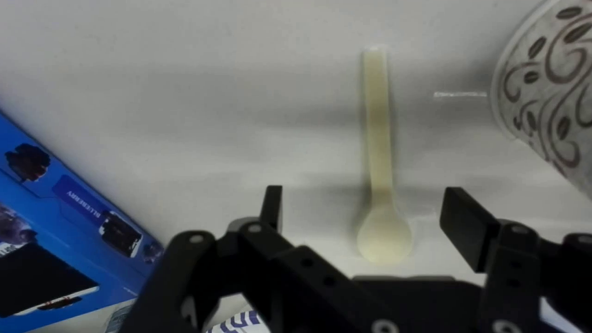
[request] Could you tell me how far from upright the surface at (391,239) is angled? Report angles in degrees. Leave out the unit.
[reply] 88
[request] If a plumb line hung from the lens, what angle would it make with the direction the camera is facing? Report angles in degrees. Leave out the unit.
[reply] 39
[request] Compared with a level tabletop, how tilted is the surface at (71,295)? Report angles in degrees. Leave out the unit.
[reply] 2
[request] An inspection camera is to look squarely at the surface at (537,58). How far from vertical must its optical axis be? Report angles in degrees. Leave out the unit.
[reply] 84
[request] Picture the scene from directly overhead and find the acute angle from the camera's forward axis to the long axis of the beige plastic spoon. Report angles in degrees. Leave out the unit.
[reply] 21
